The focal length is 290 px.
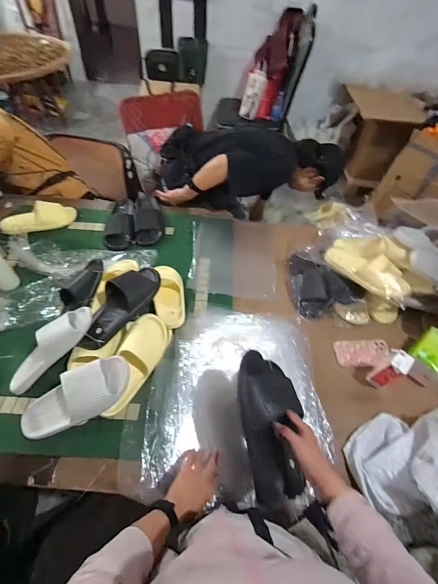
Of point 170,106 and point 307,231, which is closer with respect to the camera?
point 307,231

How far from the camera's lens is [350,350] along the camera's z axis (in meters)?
0.81

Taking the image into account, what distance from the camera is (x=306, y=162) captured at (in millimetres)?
1131

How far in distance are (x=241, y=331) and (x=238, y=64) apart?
1918 mm

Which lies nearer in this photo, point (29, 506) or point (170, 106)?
point (29, 506)

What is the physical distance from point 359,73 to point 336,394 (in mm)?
1967

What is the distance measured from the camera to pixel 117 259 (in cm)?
97.2

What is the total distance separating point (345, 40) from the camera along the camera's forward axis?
1.65 m

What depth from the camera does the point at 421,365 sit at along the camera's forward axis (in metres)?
0.72

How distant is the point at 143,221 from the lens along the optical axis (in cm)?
101.1

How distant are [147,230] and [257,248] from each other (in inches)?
15.86

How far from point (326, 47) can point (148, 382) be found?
6.854ft

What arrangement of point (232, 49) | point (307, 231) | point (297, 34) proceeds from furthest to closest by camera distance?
point (232, 49) > point (297, 34) > point (307, 231)

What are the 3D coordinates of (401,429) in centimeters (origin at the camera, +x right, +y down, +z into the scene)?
(44.3, 33.5, 69.9)

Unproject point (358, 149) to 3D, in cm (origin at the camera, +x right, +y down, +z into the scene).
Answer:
(91.3, -92.9, 187.9)

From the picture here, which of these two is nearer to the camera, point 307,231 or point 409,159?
point 307,231

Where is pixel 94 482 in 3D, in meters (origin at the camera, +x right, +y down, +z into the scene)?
(-0.268, 0.411, 0.622)

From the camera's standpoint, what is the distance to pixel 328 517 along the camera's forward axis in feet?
1.53

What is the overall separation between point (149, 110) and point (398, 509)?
169.3 centimetres

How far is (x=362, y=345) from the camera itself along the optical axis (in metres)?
0.82

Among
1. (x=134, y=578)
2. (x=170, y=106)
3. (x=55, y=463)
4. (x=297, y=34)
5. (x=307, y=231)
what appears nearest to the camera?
(x=134, y=578)

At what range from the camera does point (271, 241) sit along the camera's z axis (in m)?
1.07

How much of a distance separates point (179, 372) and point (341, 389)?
45.4 centimetres
